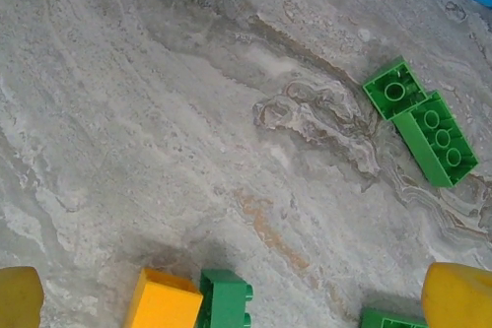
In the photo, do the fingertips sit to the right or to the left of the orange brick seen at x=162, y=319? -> Right.
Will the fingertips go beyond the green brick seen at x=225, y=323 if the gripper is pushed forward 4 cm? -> No.
